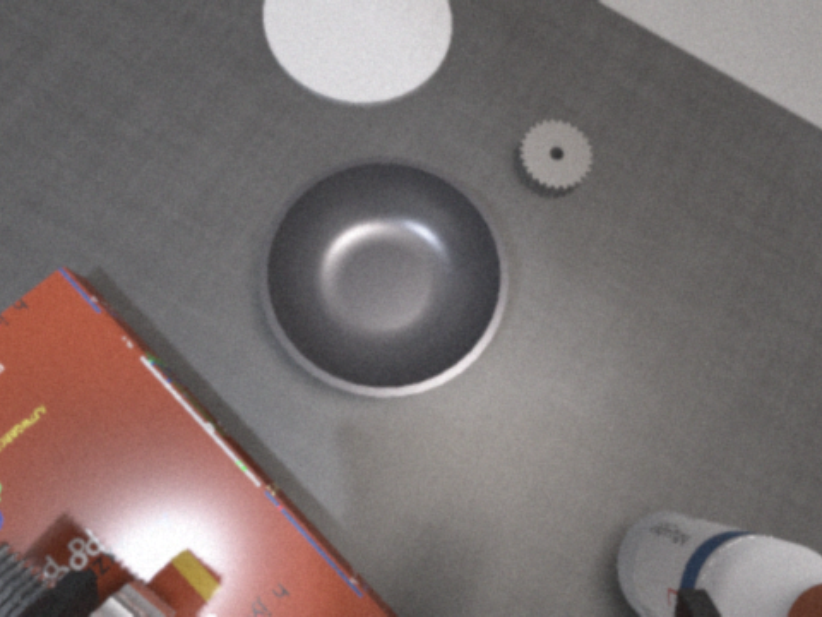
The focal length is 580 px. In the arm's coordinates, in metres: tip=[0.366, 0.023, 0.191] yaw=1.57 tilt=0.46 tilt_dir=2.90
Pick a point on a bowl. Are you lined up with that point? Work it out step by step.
Bowl: pixel (384, 276)
Where the gripper would land: (377, 510)
Error right in the image ≈ -0.001 m
Error up in the image ≈ 0.095 m
Image right, in the arm's axes = (cos(yaw), sin(yaw)) = (cos(1.57), sin(1.57)) = (0.001, 1.000)
Image up, in the arm's axes = (-sin(yaw), cos(yaw)) = (-1.000, 0.001)
Move = error right · image right + error up · image up = -0.001 · (0.001, 1.000) + 0.095 · (-1.000, 0.001) = (-0.095, -0.001) m
New position = tip + move = (0.366, 0.023) + (-0.095, -0.001) = (0.271, 0.022) m
Length of the move = √((-0.095)² + (-0.001)²) = 0.095 m
Lined up (within 0.02 m)? 0.095 ≥ 0.02, so no
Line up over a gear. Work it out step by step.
Gear: pixel (560, 155)
Where the gripper would land: (377, 510)
Error right in the image ≈ 0.076 m
Error up in the image ≈ 0.155 m
Image right, in the arm's axes = (cos(yaw), sin(yaw)) = (cos(1.57), sin(1.57)) = (0.001, 1.000)
Image up, in the arm's axes = (-sin(yaw), cos(yaw)) = (-1.000, 0.001)
Move = error right · image right + error up · image up = 0.076 · (0.001, 1.000) + 0.155 · (-1.000, 0.001) = (-0.155, 0.076) m
New position = tip + move = (0.366, 0.023) + (-0.155, 0.076) = (0.211, 0.099) m
Length of the move = √((-0.155)² + 0.076²) = 0.173 m
Already lined up (within 0.02 m)? 0.173 ≥ 0.02, so no
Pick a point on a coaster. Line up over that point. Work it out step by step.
Coaster: pixel (358, 47)
Where the gripper would land: (377, 510)
Error right in the image ≈ -0.018 m
Error up in the image ≈ 0.204 m
Image right, in the arm's axes = (cos(yaw), sin(yaw)) = (cos(1.57), sin(1.57)) = (0.001, 1.000)
Image up, in the arm's axes = (-sin(yaw), cos(yaw)) = (-1.000, 0.001)
Move = error right · image right + error up · image up = -0.018 · (0.001, 1.000) + 0.204 · (-1.000, 0.001) = (-0.204, -0.018) m
New position = tip + move = (0.366, 0.023) + (-0.204, -0.018) = (0.162, 0.005) m
Length of the move = √((-0.204)² + (-0.018)²) = 0.205 m
Already lined up (within 0.02 m)? 0.205 ≥ 0.02, so no
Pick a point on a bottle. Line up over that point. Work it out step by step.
Bottle: pixel (735, 573)
Where the gripper would land: (377, 510)
Error right in the image ≈ 0.104 m
Error up in the image ≈ -0.007 m
Image right, in the arm's axes = (cos(yaw), sin(yaw)) = (cos(1.57), sin(1.57)) = (0.001, 1.000)
Image up, in the arm's axes = (-sin(yaw), cos(yaw)) = (-1.000, 0.001)
Move = error right · image right + error up · image up = 0.104 · (0.001, 1.000) + (-0.007) · (-1.000, 0.001) = (0.007, 0.104) m
New position = tip + move = (0.366, 0.023) + (0.007, 0.104) = (0.373, 0.127) m
Length of the move = √(0.007² + 0.104²) = 0.104 m
Already lined up (within 0.02 m)? 0.104 ≥ 0.02, so no
